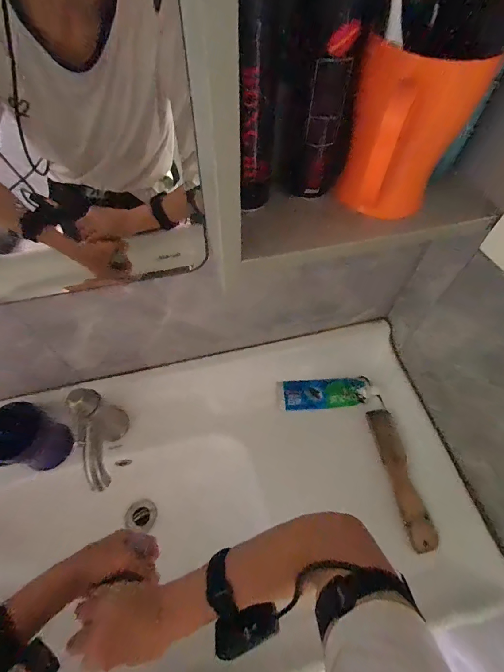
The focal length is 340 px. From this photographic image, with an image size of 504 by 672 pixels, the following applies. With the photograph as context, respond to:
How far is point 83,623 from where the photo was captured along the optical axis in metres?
0.37

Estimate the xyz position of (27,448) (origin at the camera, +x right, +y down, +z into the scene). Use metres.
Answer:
(-0.376, 0.188, 0.571)

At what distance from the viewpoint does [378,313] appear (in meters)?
0.66

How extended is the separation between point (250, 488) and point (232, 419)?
12.6 cm

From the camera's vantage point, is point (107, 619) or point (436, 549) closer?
point (107, 619)

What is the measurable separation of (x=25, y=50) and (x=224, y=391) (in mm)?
619

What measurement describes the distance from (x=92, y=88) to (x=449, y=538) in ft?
3.09

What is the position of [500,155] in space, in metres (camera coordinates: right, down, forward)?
(0.216, -0.157, 0.297)

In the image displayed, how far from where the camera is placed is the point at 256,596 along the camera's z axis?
13.94 inches

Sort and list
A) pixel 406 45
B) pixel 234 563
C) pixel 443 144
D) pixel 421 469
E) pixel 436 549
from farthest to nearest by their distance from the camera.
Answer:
pixel 421 469 > pixel 436 549 > pixel 234 563 > pixel 443 144 > pixel 406 45

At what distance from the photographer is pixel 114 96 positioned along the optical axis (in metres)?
0.60

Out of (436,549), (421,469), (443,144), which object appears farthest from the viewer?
(421,469)

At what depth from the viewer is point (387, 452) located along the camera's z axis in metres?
0.61

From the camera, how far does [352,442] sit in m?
0.64

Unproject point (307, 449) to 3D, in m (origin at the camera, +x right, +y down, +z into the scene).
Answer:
(0.105, 0.215, 0.645)

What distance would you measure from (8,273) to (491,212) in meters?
0.95

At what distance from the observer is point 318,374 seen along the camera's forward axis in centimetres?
69.1

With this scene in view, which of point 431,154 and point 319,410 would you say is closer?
point 431,154

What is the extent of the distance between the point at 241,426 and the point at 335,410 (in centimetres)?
18.5

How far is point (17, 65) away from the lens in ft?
1.67

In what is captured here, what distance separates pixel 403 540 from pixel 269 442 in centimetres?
27.0

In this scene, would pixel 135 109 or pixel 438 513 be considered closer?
pixel 438 513

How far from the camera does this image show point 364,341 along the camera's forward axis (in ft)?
2.23
